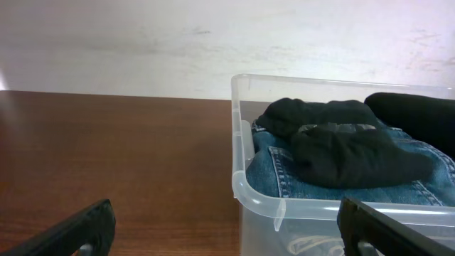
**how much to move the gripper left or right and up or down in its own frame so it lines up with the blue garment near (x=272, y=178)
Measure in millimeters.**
44 mm right, 69 mm down

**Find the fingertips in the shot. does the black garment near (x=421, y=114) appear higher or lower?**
higher

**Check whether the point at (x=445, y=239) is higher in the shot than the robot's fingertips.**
no

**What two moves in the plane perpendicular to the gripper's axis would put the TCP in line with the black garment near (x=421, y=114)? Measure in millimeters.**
255 mm right, 43 mm down

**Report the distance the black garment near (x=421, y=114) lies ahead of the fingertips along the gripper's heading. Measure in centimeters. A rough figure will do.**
21 cm

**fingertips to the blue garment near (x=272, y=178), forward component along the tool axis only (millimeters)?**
108 mm

